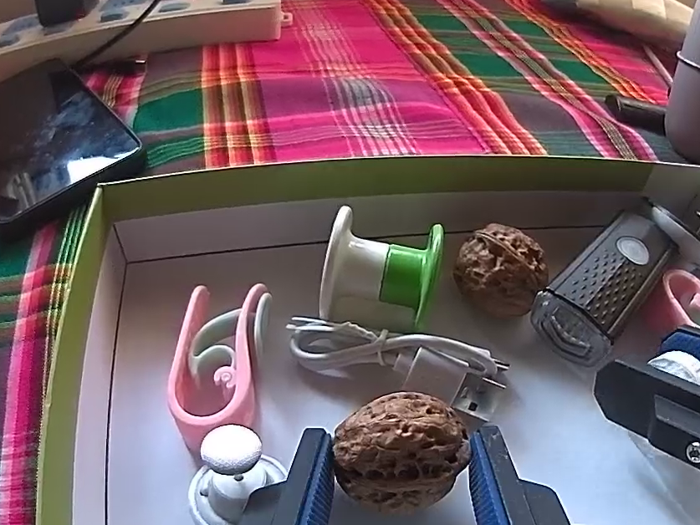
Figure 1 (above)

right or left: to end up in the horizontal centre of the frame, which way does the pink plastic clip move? right
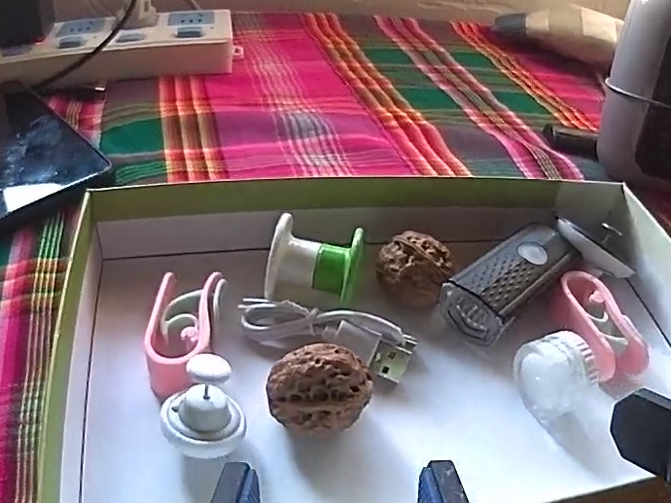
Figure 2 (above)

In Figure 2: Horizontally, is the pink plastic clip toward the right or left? left
